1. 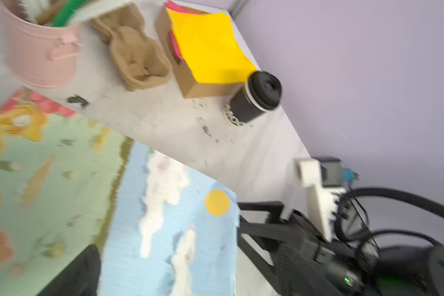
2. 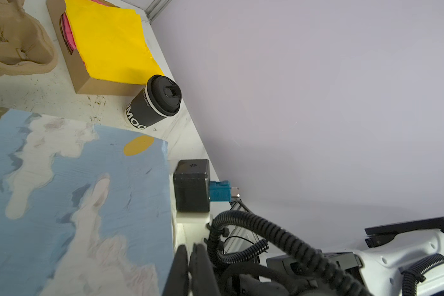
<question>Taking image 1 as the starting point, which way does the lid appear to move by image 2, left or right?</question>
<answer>Left</answer>
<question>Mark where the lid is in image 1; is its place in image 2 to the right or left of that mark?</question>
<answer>Left</answer>
